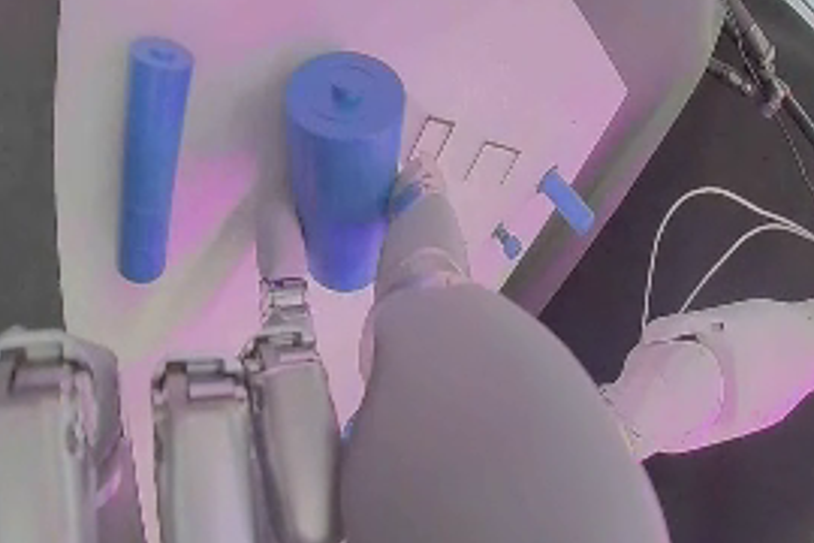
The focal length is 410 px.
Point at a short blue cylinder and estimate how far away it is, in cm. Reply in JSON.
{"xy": [161, 73], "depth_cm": 7.6}
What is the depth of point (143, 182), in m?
0.090
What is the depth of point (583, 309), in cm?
76.2
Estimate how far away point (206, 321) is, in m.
0.154
